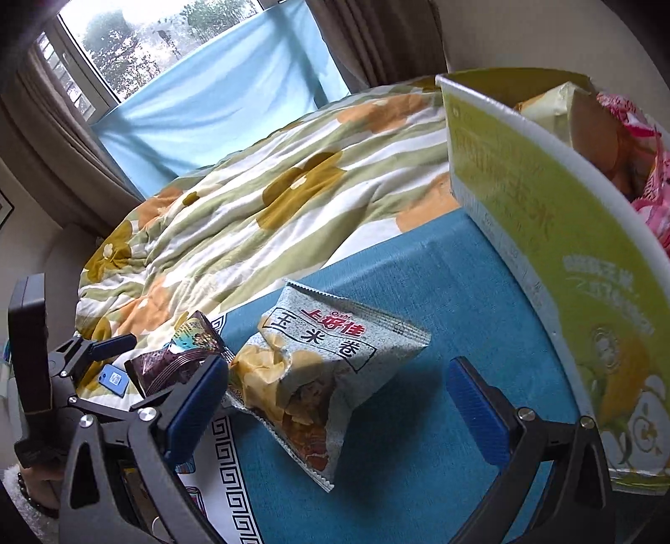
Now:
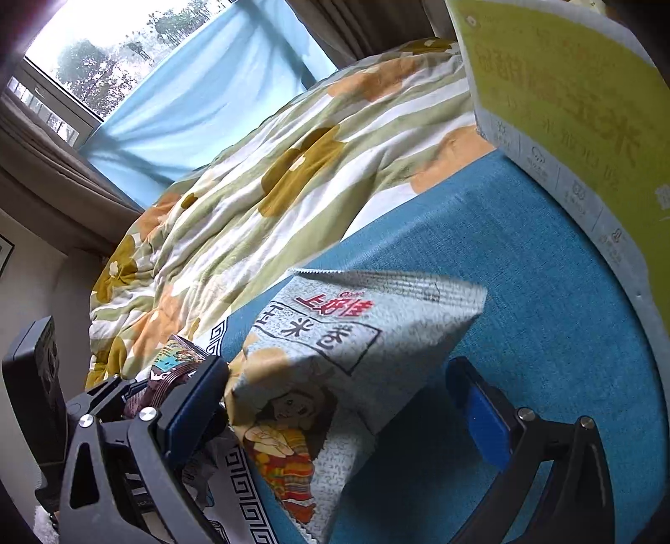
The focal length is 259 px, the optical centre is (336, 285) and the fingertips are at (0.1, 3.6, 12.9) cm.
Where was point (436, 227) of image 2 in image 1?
[401, 266]
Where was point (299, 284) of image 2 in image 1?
[297, 296]
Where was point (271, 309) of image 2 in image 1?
[285, 316]
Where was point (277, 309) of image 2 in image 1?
[290, 317]
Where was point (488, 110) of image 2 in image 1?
[459, 178]
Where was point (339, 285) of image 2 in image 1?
[328, 305]
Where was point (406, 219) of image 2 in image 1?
[381, 256]
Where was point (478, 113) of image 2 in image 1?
[452, 177]
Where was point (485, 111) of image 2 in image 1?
[457, 178]
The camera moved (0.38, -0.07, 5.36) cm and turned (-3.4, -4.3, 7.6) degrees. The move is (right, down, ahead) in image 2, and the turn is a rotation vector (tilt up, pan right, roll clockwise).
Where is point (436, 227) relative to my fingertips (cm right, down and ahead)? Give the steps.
Same point in image 1: (401, 266)
Lens distortion: too large to triangulate
Estimated depth ~ 14.8 cm
Right of the camera ~ 6.2 cm
Down from the camera ~ -3.6 cm
Offset = (right, down, depth) - fingertips = (6.2, -3.6, 14.8) - (0.1, 3.6, 12.9) = (6.1, -7.2, 1.9) cm
Is that point where the fingertips would close? no
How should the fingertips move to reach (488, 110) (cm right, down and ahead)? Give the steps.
Same point in image 1: (459, 178)
Lens distortion: too large to triangulate
Estimated depth ~ 11.7 cm
Right of the camera ~ 9.9 cm
Down from the camera ~ -11.5 cm
Offset = (right, down, depth) - fingertips = (9.9, -11.5, 11.7) - (0.1, 3.6, 12.9) = (9.8, -15.1, -1.2) cm
Is that point where the fingertips would close? no
